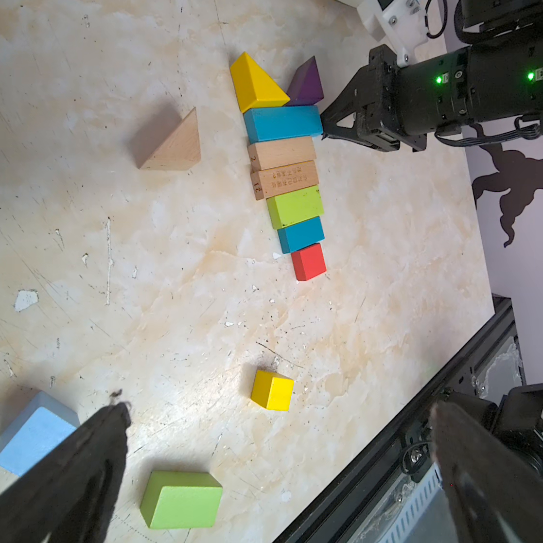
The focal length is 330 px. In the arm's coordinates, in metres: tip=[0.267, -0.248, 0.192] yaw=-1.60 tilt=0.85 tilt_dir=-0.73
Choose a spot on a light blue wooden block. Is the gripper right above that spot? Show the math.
Light blue wooden block: at (33, 433)
Where the gripper would land: (128, 344)
Gap right in the picture ≈ -0.053 m
Gap up in the picture ≈ -0.037 m
Picture right, in the arm's axes = (cos(yaw), sin(yaw)) = (cos(-1.60), sin(-1.60)) = (-0.029, -1.000)
Picture up, in the arm's axes = (-sin(yaw), cos(yaw)) = (1.000, -0.029)
Move = gap right * picture right + gap up * picture up = -0.053 * (-0.029, -1.000) + (-0.037) * (1.000, -0.029) = (-0.035, 0.054) m
Goal = tip + move = (0.267, -0.248) + (-0.035, 0.054) = (0.232, -0.194) m
Length of the move = sqrt((-0.035)^2 + 0.054^2) = 0.064 m
Lined up (within 0.02 m)? 0.064 >= 0.02, so no
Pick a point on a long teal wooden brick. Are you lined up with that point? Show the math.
Long teal wooden brick: at (281, 122)
Where the gripper would land: (128, 344)
Gap right in the picture ≈ 0.126 m
Gap up in the picture ≈ 0.190 m
Picture right, in the arm's axes = (cos(yaw), sin(yaw)) = (cos(-1.60), sin(-1.60)) = (-0.029, -1.000)
Picture up, in the arm's axes = (-sin(yaw), cos(yaw)) = (1.000, -0.029)
Move = gap right * picture right + gap up * picture up = 0.126 * (-0.029, -1.000) + 0.190 * (1.000, -0.029) = (0.186, -0.132) m
Goal = tip + move = (0.267, -0.248) + (0.186, -0.132) = (0.453, -0.380) m
Length of the move = sqrt(0.186^2 + (-0.132)^2) = 0.228 m
Lined up (within 0.02 m)? 0.228 >= 0.02, so no
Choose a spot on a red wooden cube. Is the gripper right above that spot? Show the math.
Red wooden cube: at (308, 262)
Where the gripper would land: (128, 344)
Gap right in the picture ≈ 0.163 m
Gap up in the picture ≈ 0.063 m
Picture right, in the arm's axes = (cos(yaw), sin(yaw)) = (cos(-1.60), sin(-1.60)) = (-0.029, -1.000)
Picture up, in the arm's axes = (-sin(yaw), cos(yaw)) = (1.000, -0.029)
Move = gap right * picture right + gap up * picture up = 0.163 * (-0.029, -1.000) + 0.063 * (1.000, -0.029) = (0.058, -0.165) m
Goal = tip + move = (0.267, -0.248) + (0.058, -0.165) = (0.325, -0.413) m
Length of the move = sqrt(0.058^2 + (-0.165)^2) = 0.175 m
Lined up (within 0.02 m)? 0.175 >= 0.02, so no
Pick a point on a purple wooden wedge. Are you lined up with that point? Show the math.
Purple wooden wedge: at (306, 81)
Where the gripper would land: (128, 344)
Gap right in the picture ≈ 0.147 m
Gap up in the picture ≈ 0.231 m
Picture right, in the arm's axes = (cos(yaw), sin(yaw)) = (cos(-1.60), sin(-1.60)) = (-0.029, -1.000)
Picture up, in the arm's axes = (-sin(yaw), cos(yaw)) = (1.000, -0.029)
Move = gap right * picture right + gap up * picture up = 0.147 * (-0.029, -1.000) + 0.231 * (1.000, -0.029) = (0.227, -0.154) m
Goal = tip + move = (0.267, -0.248) + (0.227, -0.154) = (0.494, -0.402) m
Length of the move = sqrt(0.227^2 + (-0.154)^2) = 0.274 m
Lined up (within 0.02 m)? 0.274 >= 0.02, so no
